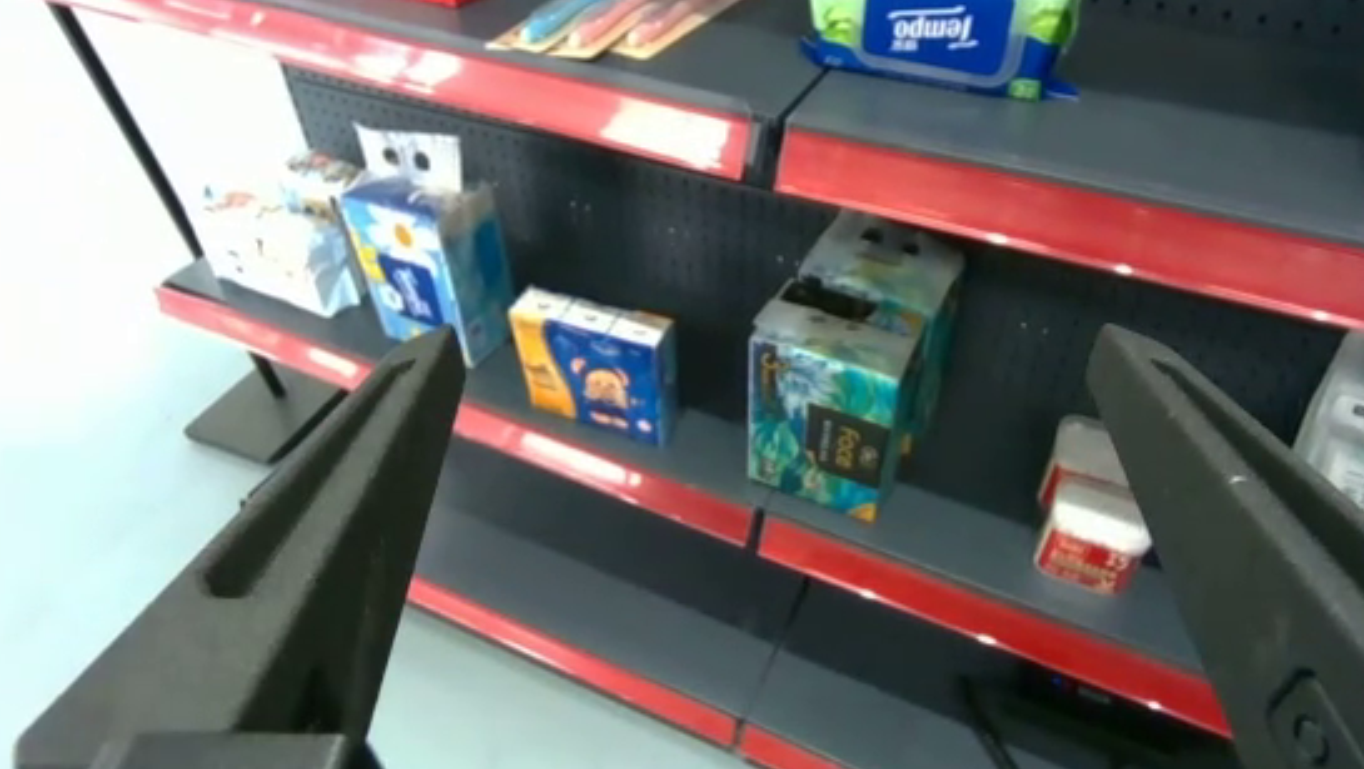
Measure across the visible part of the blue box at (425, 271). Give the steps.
Physical span: about 15.4 cm
Edges: (368, 284), (503, 255)
Span in the image = sqrt((503 - 368)^2 + (284 - 255)^2) = 138 px
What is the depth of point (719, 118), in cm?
53.3
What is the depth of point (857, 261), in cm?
75.5
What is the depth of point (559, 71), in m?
0.570
